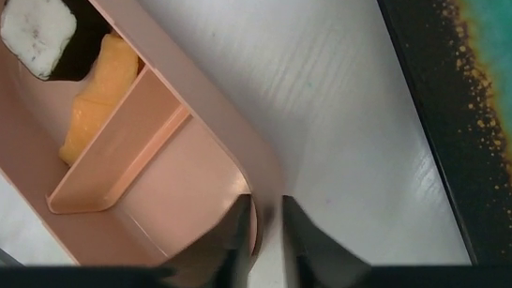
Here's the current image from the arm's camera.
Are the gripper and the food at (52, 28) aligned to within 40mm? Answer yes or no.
No.
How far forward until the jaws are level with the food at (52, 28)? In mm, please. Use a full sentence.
Ignoring sideways offset, the food at (52, 28) is ahead of the fingertips along the tool axis by 73mm.
